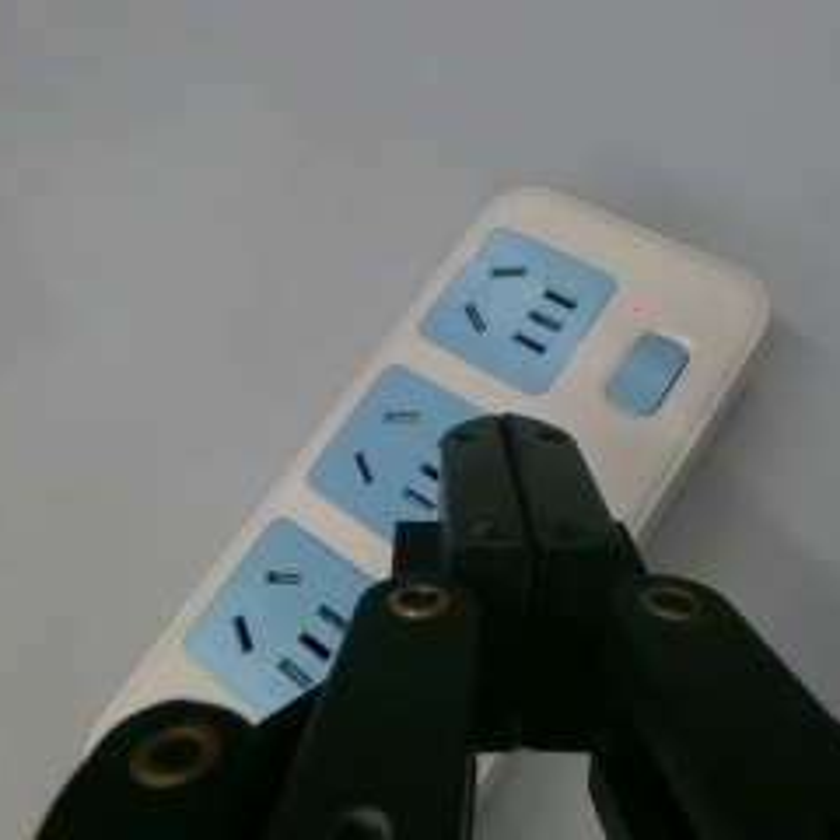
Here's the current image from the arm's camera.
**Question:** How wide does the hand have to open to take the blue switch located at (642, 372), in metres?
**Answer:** 0.011 metres

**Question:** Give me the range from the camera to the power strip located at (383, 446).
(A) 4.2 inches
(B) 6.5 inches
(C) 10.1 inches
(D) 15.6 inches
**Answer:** B

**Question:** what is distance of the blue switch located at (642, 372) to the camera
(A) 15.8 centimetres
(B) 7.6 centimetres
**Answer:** A

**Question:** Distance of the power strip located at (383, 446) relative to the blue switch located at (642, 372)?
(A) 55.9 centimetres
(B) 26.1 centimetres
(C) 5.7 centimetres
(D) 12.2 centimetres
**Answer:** C

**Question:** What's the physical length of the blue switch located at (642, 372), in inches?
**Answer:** 0.7 inches

